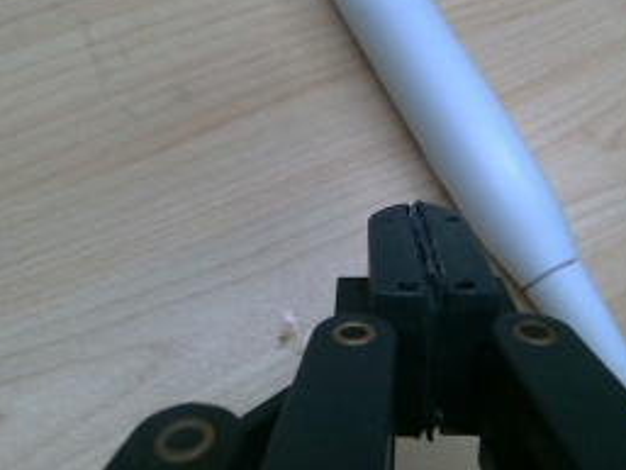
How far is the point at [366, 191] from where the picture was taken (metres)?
about 0.150 m
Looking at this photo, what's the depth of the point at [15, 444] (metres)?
about 0.127 m
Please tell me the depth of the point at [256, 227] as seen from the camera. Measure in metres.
about 0.146 m
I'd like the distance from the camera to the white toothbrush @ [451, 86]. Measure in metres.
about 0.139 m
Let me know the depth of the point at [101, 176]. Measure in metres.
about 0.152 m
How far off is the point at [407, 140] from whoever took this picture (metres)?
about 0.156 m
